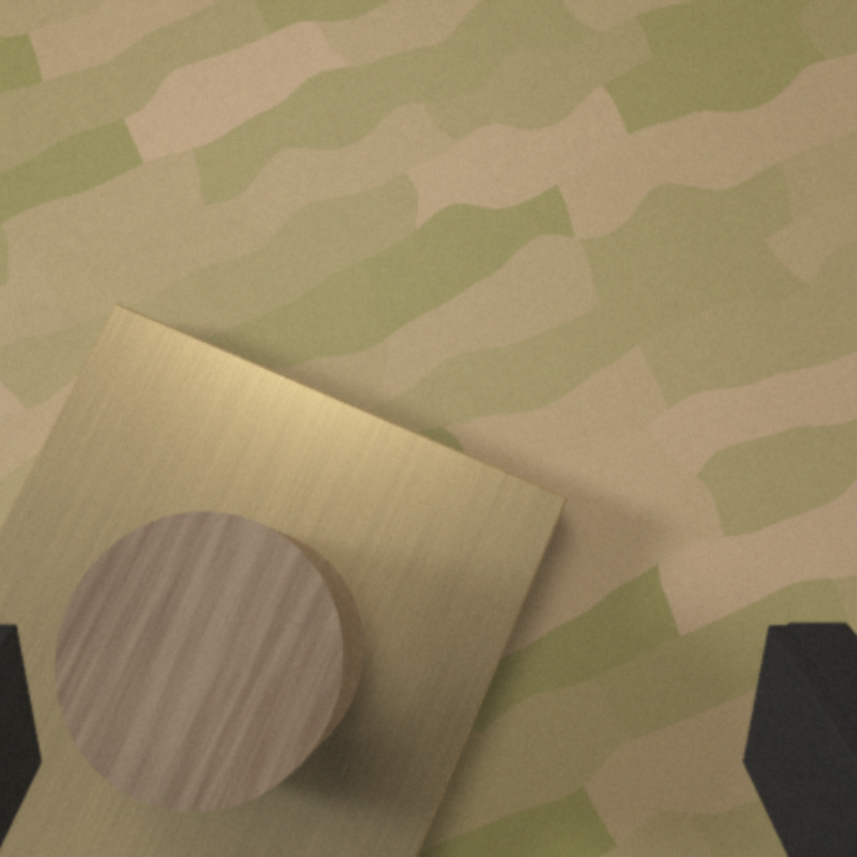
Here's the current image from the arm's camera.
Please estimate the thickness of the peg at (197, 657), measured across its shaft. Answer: 5 cm
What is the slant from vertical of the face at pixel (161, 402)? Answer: 90 degrees
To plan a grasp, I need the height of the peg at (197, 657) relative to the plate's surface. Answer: 3 cm
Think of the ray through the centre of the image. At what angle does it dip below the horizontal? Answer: 79 degrees
